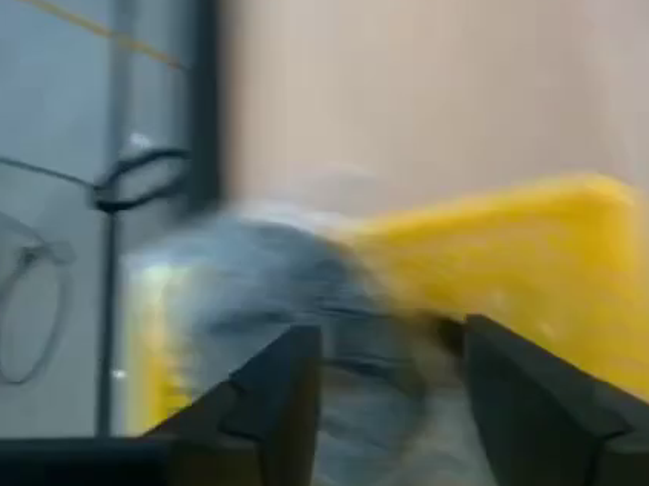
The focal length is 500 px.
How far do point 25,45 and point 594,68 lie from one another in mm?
2323

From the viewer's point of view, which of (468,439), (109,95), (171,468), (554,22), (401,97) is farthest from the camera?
(109,95)

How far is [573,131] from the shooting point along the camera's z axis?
0.168 meters

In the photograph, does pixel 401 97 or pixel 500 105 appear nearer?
pixel 500 105

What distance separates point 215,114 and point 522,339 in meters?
0.200

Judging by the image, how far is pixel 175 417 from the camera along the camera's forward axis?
0.066m

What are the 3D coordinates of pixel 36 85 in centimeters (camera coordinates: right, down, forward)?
(-107.3, -58.9, 188.3)

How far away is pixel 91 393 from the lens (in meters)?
1.441

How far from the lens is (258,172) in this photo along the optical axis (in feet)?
0.769

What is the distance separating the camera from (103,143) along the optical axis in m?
1.619

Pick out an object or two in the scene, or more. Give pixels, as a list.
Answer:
- grey round disc (293, 318)
- yellow tray (540, 272)

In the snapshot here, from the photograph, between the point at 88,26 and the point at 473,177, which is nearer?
the point at 473,177

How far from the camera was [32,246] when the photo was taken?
1710mm

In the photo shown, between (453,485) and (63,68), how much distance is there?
2.053 metres

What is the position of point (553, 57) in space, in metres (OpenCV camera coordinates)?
(0.082, -0.067, 0.175)

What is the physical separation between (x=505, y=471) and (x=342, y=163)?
150 millimetres

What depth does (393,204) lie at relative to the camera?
0.645 ft

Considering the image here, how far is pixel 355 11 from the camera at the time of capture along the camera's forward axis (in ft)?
0.729
